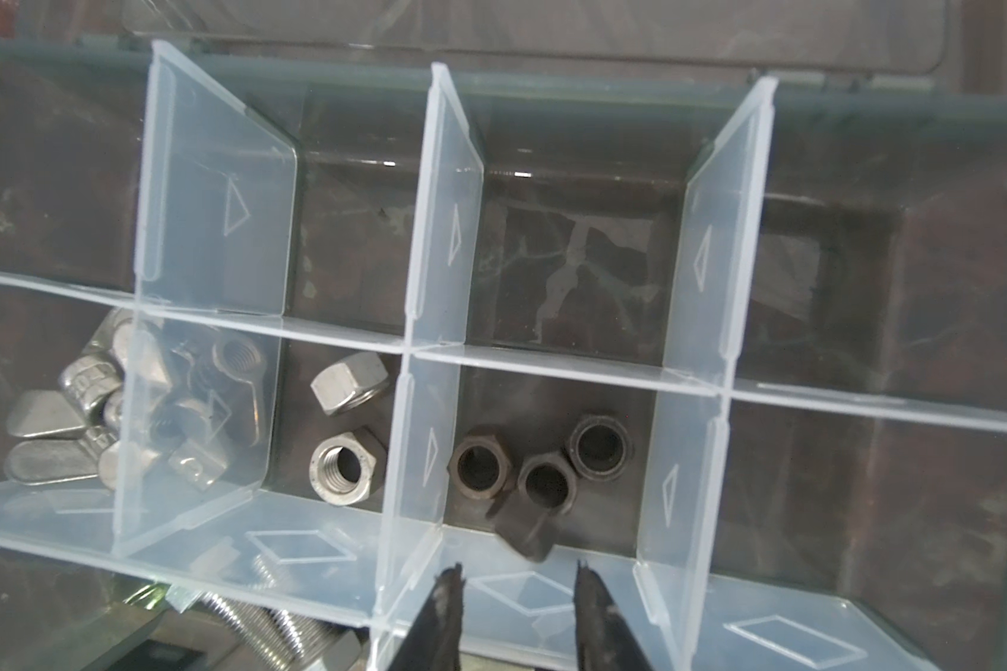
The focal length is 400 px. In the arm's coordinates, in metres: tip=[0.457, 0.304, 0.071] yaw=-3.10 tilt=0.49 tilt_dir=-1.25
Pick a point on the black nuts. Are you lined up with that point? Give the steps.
Black nuts: at (538, 469)
Spot straight below the gripper: (527, 519)
Offset right in the image ≈ 0.003 m
Offset up in the image ≈ 0.014 m
Image right, in the arm's axes = (cos(yaw), sin(yaw)) = (cos(-3.10), sin(-3.10)) = (-0.999, -0.042)
Image up, in the arm's axes = (-sin(yaw), cos(yaw)) = (0.042, -0.999)
Move = offset right × image right + offset up × image up = 0.003 × (-0.999, -0.042) + 0.014 × (0.042, -0.999) = (-0.002, -0.014) m
New position = tip + move = (0.457, 0.304) + (-0.002, -0.014) = (0.455, 0.290) m
Distance to move = √((-0.002)² + (-0.014)²) = 0.014 m
Lined up (within 0.02 m)? 0.014 < 0.02, so yes
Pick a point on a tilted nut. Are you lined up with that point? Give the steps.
Tilted nut: at (523, 536)
Spot straight below the gripper: (527, 519)
Offset right in the image ≈ -0.001 m
Offset up in the image ≈ -0.005 m
Image right, in the arm's axes = (cos(yaw), sin(yaw)) = (cos(-3.10), sin(-3.10)) = (-0.999, -0.042)
Image up, in the arm's axes = (-sin(yaw), cos(yaw)) = (0.042, -0.999)
Move = offset right × image right + offset up × image up = -0.001 × (-0.999, -0.042) + (-0.005) × (0.042, -0.999) = (0.001, 0.005) m
New position = tip + move = (0.457, 0.304) + (0.001, 0.005) = (0.458, 0.309) m
Distance to move = √(0.001² + 0.005²) = 0.005 m
Lined up (within 0.02 m)? 0.005 < 0.02, so yes
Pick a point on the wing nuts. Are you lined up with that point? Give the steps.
Wing nuts: at (82, 425)
Spot straight below the gripper: (527, 519)
Offset right in the image ≈ -0.148 m
Offset up in the image ≈ 0.029 m
Image right, in the arm's axes = (cos(yaw), sin(yaw)) = (cos(-3.10), sin(-3.10)) = (-0.999, -0.042)
Image up, in the arm's axes = (-sin(yaw), cos(yaw)) = (0.042, -0.999)
Move = offset right × image right + offset up × image up = -0.148 × (-0.999, -0.042) + 0.029 × (0.042, -0.999) = (0.149, -0.023) m
New position = tip + move = (0.457, 0.304) + (0.149, -0.023) = (0.606, 0.281) m
Distance to move = √(0.149² + (-0.023)²) = 0.151 m
Lined up (within 0.02 m)? 0.151 ≥ 0.02, so no
